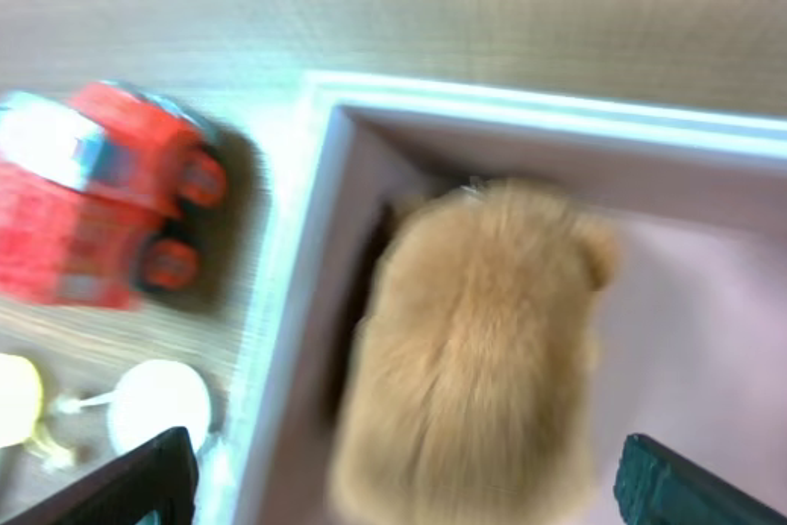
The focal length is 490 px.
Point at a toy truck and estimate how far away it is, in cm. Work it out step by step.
Location: (97, 175)
Edge pixels: (67, 303), (122, 86)
Apparent size = sqrt((122 - 67)^2 + (303 - 86)^2) = 224 px
Real size: about 9.7 cm
Depth = focal length * real size / apparent size = 490 * 9.7 / 224 = 21.2 cm
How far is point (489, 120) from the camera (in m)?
0.121
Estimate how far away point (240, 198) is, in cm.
24.7
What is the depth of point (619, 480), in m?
0.096
